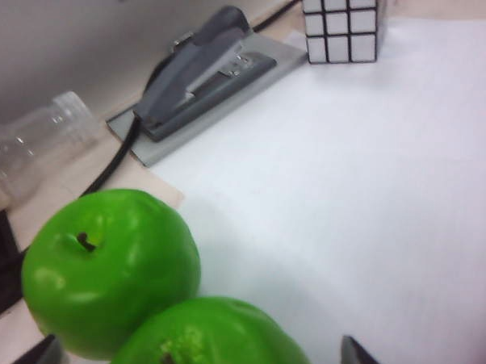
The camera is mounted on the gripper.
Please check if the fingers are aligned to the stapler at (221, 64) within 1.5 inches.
yes
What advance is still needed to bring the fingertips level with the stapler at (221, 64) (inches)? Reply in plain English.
Projected onto the approach axis, the distance from the fingertips to the stapler at (221, 64) comes to 10.3 inches.
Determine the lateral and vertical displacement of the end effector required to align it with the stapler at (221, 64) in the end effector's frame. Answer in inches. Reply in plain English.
In the gripper frame, pointing the fingers straight at the stapler at (221, 64) calls for a shift of 0.2 inches to the left and 1.0 inches up.
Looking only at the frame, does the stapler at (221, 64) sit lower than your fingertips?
No.
